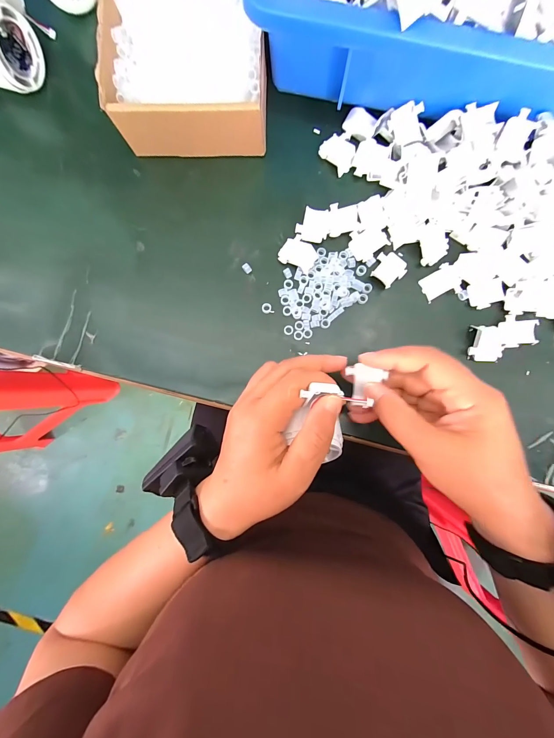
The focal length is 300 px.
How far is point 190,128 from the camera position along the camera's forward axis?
26.6 centimetres

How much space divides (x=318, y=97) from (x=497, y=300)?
252 millimetres

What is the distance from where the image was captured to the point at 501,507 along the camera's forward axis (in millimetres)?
183

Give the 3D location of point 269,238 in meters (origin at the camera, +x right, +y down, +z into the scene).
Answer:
(-0.007, -0.127, 0.288)

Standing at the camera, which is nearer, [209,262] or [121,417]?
[209,262]

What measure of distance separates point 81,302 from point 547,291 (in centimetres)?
43.3

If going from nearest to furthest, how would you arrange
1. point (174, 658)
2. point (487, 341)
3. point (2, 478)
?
point (174, 658)
point (487, 341)
point (2, 478)

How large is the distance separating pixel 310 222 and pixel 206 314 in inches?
5.13

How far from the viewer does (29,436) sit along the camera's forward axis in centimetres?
87.1

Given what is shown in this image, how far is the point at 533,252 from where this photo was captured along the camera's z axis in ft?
0.87

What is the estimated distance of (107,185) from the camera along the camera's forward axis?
0.945 feet

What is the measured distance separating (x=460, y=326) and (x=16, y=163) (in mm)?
465

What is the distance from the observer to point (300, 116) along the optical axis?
28.8cm

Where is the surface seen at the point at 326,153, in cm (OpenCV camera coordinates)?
(4.7, -20.5, 28.2)

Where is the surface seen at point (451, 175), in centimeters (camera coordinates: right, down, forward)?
(15.4, -17.0, 26.1)

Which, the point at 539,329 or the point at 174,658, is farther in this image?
the point at 539,329

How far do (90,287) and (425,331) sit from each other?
325 millimetres

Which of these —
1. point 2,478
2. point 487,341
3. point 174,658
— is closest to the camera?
point 174,658

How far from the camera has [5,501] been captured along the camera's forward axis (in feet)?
3.46

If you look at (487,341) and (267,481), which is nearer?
(267,481)

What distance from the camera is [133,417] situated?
1.06m

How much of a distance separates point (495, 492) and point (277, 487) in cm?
13.3

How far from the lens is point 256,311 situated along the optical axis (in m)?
0.28
